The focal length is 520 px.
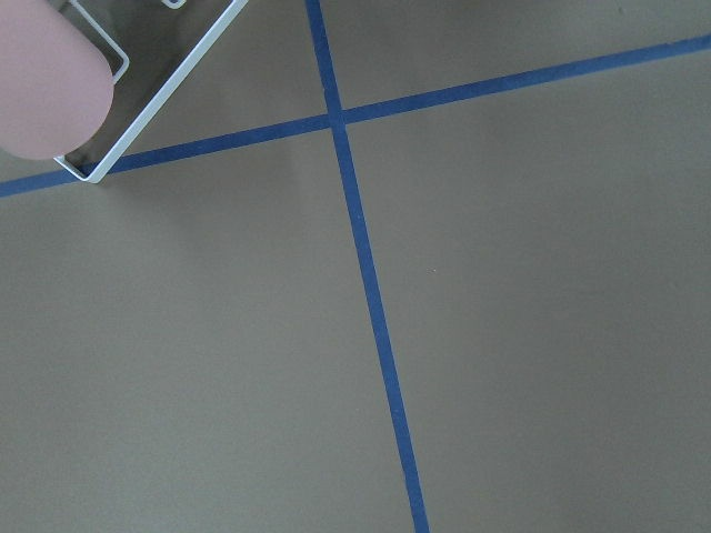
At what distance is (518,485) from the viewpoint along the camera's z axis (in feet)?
1.21

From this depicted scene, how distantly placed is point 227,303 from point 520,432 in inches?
8.92

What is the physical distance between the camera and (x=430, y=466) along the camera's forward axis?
36.8cm

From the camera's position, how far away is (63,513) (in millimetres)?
367

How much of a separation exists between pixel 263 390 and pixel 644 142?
31.7cm

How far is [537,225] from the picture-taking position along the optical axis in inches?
14.21

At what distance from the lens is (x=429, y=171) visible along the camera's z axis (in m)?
0.36

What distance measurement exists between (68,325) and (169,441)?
10.8cm

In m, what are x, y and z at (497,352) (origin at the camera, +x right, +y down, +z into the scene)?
(0.100, 0.059, 0.365)

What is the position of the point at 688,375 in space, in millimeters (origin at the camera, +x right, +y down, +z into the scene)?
(236, 76, 366)

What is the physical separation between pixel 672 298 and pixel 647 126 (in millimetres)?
122

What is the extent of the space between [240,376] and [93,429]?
110mm

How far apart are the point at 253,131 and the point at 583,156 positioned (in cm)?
22.9

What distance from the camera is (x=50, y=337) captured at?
36.1cm

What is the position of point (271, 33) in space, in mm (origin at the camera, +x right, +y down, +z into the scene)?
(-58, -162, 354)

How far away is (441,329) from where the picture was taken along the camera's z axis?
0.36 meters

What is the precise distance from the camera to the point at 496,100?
35.7cm

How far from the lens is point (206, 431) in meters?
0.36
